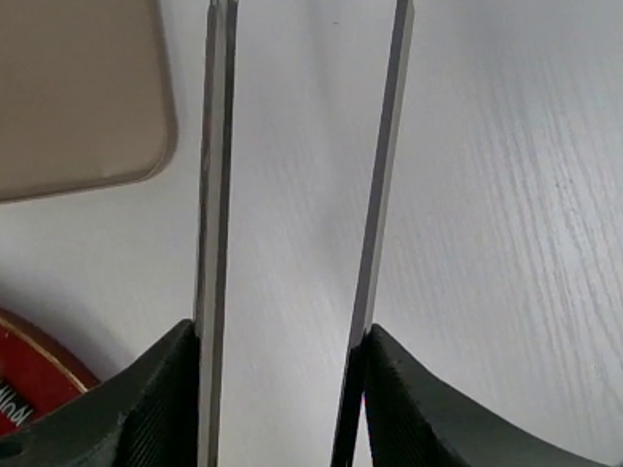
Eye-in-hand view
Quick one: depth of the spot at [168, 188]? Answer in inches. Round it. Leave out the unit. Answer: 12
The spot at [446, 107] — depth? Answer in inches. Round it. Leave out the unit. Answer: 11
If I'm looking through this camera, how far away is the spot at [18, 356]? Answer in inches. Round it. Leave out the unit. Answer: 13
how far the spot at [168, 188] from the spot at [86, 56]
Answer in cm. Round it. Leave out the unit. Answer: 7
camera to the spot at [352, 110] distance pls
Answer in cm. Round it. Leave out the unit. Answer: 28
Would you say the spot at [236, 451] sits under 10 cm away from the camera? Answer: no
